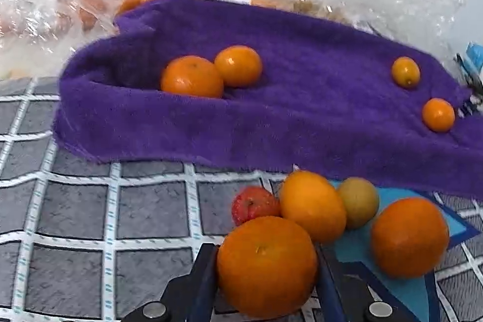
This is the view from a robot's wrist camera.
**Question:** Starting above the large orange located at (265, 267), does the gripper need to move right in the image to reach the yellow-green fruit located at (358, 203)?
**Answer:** yes

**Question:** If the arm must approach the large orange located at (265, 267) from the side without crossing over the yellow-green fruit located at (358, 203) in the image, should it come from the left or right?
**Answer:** left

